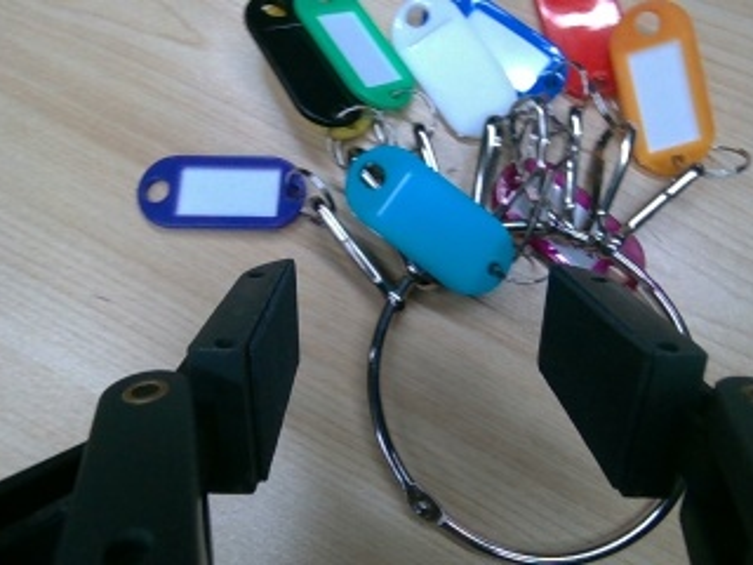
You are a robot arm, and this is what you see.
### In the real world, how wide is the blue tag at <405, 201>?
~0.8 inches

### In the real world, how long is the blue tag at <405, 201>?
~1.9 inches

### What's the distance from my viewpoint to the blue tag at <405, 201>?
~5.0 inches

